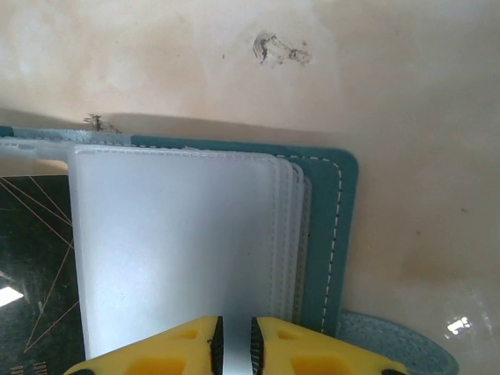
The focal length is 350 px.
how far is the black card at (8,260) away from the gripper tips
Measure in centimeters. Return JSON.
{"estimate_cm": 6.7}
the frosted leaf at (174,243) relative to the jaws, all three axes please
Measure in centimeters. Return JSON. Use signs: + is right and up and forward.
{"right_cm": -1.7, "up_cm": 2.2, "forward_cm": 1.0}
